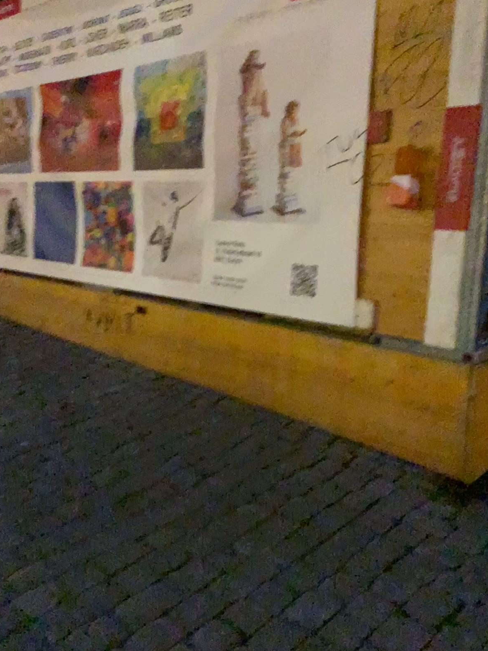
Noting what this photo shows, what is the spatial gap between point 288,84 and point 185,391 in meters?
1.76

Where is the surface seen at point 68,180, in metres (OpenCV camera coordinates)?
(-1.29, -1.06, 4.80)

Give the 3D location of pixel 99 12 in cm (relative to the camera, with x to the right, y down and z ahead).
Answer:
(-98, -210, 435)

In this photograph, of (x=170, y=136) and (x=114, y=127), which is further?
(x=114, y=127)

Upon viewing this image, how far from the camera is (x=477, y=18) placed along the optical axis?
2.54 meters

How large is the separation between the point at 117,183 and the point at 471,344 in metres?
2.62

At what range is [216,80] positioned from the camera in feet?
11.8

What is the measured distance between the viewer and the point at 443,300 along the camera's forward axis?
110 inches

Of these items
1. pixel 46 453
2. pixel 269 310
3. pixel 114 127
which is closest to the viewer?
pixel 46 453

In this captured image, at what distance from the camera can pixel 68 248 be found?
490 cm

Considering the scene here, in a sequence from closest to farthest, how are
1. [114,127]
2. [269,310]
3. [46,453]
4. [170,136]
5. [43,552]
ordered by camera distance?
[43,552], [46,453], [269,310], [170,136], [114,127]

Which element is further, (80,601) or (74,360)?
(74,360)

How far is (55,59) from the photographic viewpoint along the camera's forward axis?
4798 millimetres

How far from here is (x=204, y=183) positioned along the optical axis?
147 inches

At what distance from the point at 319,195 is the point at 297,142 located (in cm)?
30

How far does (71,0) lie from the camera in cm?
459

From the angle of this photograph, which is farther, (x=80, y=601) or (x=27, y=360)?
(x=27, y=360)

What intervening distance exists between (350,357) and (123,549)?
1371 mm

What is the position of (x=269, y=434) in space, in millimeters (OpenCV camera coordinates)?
(125, 527, 3215)

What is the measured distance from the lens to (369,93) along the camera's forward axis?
2.95 meters

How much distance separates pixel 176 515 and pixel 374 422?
106cm

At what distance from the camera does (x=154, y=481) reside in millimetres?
2738

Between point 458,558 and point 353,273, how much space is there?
136cm
